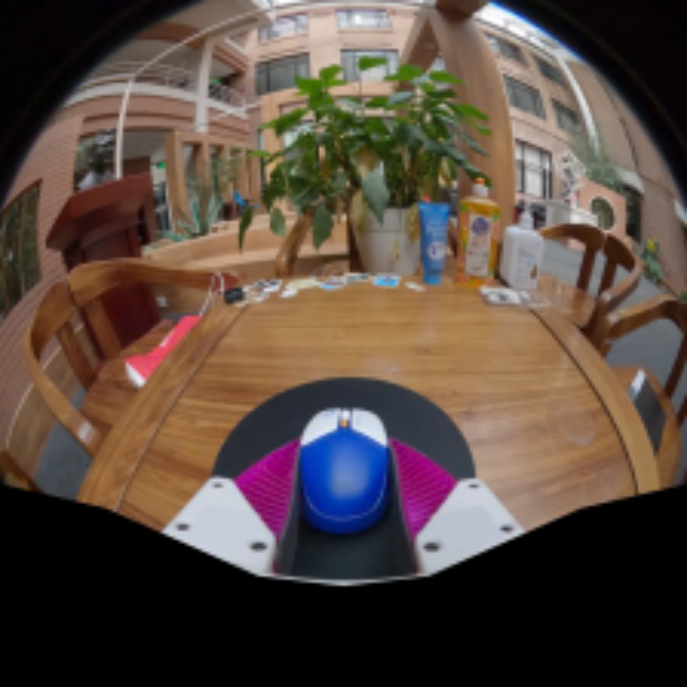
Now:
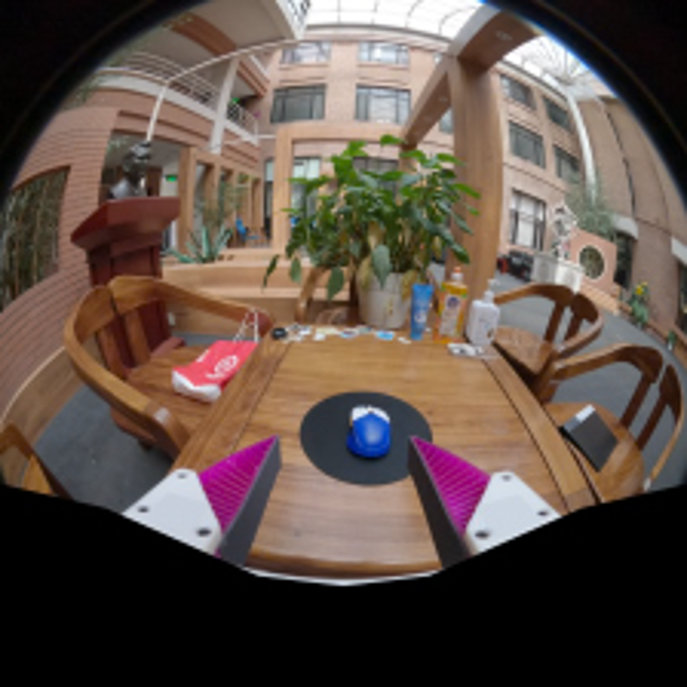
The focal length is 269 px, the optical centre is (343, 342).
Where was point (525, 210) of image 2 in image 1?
[532, 160]
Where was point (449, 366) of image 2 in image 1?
[486, 322]
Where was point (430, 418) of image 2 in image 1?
[468, 428]
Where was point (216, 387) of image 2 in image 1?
hidden
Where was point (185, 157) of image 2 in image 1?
[170, 141]
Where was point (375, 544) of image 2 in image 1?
out of view
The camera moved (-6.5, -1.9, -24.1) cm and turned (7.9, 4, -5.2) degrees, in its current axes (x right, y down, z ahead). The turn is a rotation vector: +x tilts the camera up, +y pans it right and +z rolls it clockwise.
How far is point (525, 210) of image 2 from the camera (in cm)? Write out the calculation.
Match in image 1: (532, 160)
Lens distortion: too large to triangulate
Estimated depth ≈ 544.8 cm
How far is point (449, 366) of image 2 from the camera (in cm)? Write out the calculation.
Match in image 1: (486, 322)
Lens distortion: too large to triangulate
Estimated depth ≈ 63.2 cm
